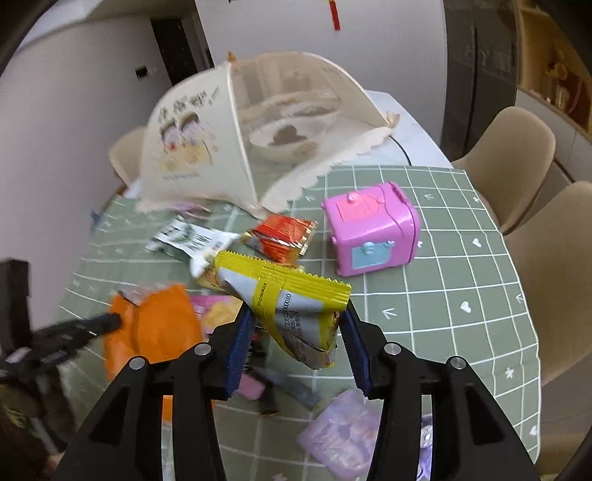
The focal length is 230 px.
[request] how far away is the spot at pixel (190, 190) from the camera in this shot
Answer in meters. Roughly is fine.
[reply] I'd say 0.40 m.
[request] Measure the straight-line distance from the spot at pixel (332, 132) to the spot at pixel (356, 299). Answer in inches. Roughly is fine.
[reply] About 14 in apart.
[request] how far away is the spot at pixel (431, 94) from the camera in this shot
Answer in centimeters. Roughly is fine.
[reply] About 125 cm from the camera.
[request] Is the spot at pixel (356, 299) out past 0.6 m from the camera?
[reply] No
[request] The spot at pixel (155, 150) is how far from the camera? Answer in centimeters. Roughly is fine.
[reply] I'd estimate 40 cm.
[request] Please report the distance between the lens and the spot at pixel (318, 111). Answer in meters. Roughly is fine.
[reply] Close to 0.49 m.
